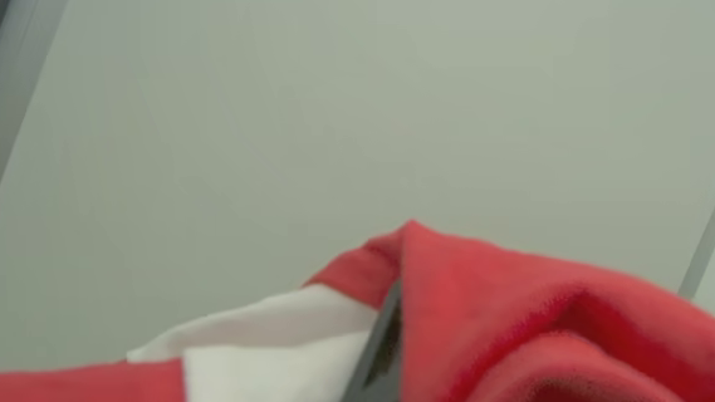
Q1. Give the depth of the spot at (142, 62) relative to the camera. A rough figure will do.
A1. 55cm

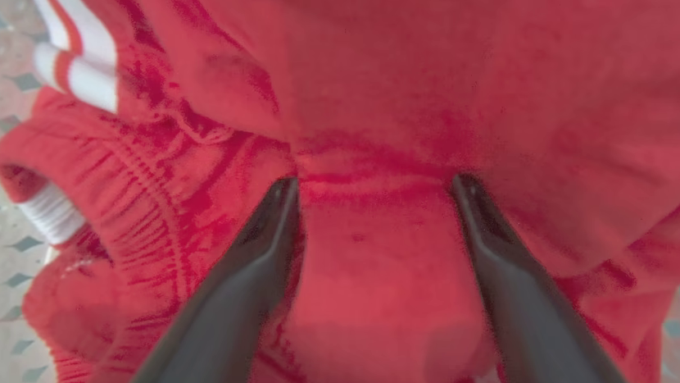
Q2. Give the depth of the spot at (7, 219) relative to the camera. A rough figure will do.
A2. 14cm

